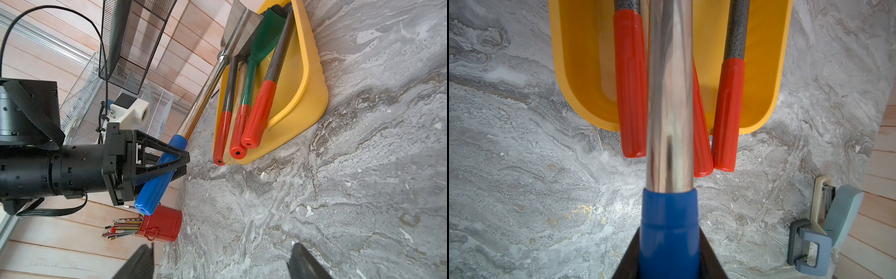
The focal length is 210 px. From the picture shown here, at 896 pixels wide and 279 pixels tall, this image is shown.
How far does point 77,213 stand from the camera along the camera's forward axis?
671mm

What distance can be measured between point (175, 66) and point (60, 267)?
0.72 metres

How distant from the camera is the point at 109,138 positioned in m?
0.23

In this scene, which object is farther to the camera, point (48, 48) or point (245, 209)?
point (48, 48)

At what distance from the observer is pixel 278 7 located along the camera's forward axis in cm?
46.5

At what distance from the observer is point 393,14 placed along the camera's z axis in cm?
27.8

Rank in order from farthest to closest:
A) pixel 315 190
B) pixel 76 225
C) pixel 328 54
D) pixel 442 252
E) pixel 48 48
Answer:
pixel 48 48 → pixel 76 225 → pixel 328 54 → pixel 315 190 → pixel 442 252

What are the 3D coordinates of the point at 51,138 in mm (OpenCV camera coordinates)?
(-187, 0, 222)

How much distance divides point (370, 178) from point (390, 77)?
0.12 meters

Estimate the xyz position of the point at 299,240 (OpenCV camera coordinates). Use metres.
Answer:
(0.103, 0.128, 0.280)

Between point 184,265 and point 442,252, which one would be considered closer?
point 442,252

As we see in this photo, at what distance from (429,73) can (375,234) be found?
0.549ft

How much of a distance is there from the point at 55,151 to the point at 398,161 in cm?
37.1

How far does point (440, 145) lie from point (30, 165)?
1.332 ft

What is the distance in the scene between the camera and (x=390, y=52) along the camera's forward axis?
264mm

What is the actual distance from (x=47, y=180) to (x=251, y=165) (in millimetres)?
332

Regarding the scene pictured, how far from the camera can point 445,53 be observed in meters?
0.21

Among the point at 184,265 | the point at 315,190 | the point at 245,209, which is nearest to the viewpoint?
the point at 315,190

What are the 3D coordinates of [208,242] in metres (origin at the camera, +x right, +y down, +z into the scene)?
(-0.034, 0.220, 0.475)

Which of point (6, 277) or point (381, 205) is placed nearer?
point (381, 205)

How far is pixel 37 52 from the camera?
75.1 cm

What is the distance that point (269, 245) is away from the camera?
0.32 meters

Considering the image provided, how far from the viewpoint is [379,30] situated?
28.8 cm
